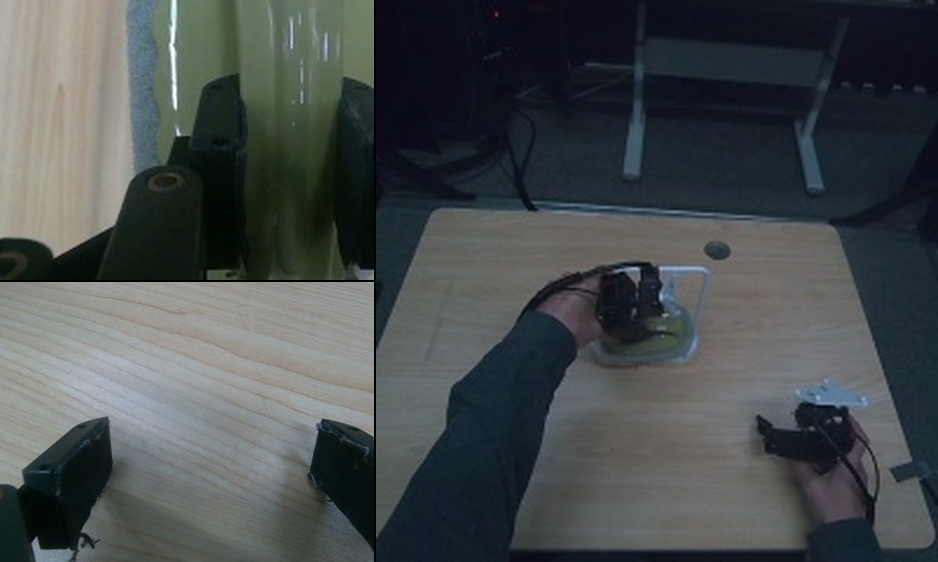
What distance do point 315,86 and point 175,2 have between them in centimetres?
4.4

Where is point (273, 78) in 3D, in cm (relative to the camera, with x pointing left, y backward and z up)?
(-1.8, -9.0, 1.3)

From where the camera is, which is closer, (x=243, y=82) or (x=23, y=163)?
(x=243, y=82)

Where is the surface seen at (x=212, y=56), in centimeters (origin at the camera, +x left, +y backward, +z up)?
(-0.7, -11.2, 2.2)

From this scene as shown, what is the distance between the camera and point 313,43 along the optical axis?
0.088m

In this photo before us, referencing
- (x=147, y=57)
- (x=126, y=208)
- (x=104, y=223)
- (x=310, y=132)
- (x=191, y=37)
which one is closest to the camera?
(x=126, y=208)

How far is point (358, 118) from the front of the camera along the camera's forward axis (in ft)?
0.268

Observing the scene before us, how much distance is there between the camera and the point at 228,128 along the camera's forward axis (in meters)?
0.083

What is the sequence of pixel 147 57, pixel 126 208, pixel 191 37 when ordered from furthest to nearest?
pixel 147 57 > pixel 191 37 > pixel 126 208

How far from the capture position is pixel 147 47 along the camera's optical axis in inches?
5.15

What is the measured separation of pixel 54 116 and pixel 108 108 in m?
0.036

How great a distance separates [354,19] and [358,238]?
5.6 cm

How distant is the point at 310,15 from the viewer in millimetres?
88

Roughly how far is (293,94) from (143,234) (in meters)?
0.044

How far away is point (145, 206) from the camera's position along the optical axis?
70 millimetres

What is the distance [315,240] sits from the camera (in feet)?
0.311

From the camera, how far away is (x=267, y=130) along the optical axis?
0.092m

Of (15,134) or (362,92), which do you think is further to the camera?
(15,134)

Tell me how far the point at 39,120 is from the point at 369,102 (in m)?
0.212

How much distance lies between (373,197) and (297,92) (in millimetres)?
26

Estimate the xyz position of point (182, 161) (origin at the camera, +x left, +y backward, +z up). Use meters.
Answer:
(0.001, -0.086, -0.004)

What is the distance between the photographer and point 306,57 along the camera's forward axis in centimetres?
8.9

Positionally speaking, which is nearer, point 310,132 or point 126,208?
point 126,208
